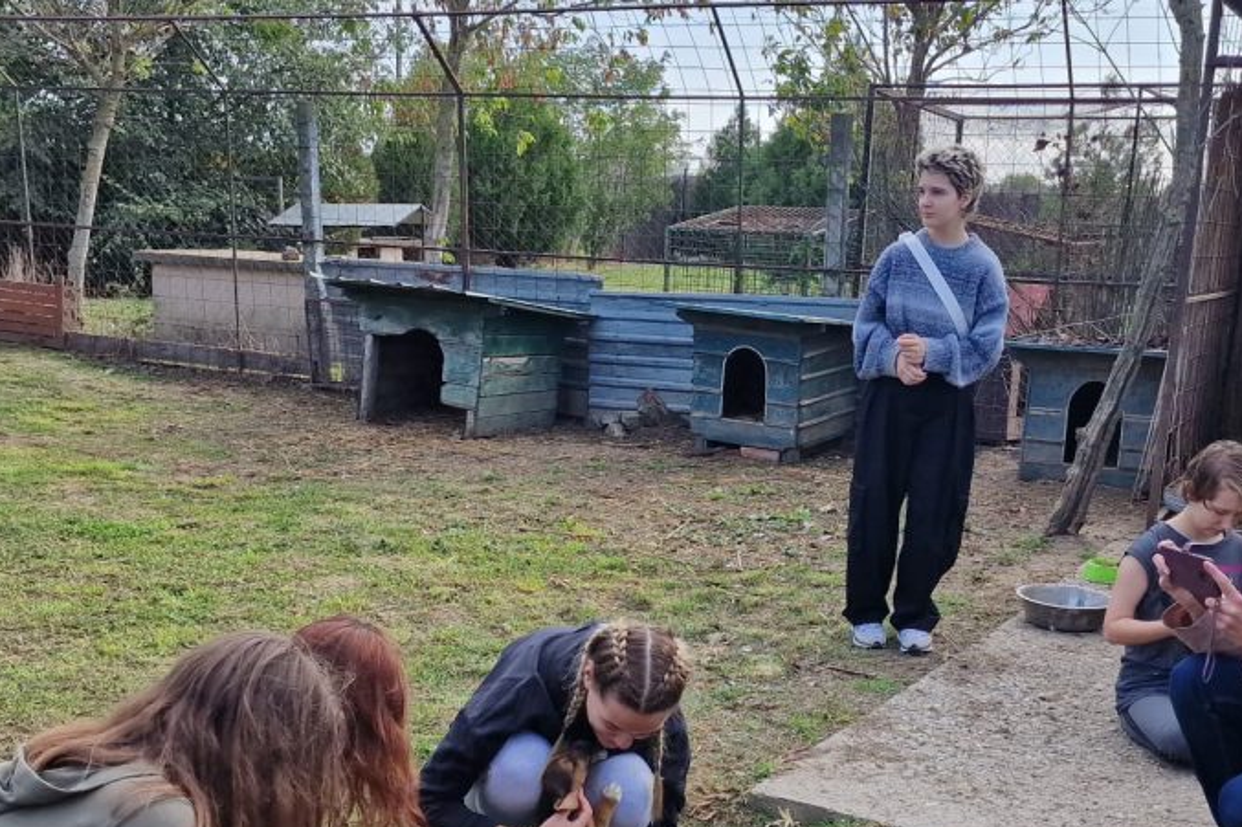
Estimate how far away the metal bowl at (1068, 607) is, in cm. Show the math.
Edge pixels: (1017, 598), (1109, 598)
True span ≈ 36.8 cm
Span in pixels = 1109 - 1017 = 92 px
Focal length ≈ 1500 px
Distance from the camera = focal length × true span / span in pixels = 1500 × 36.8 / 92 = 600.0 cm
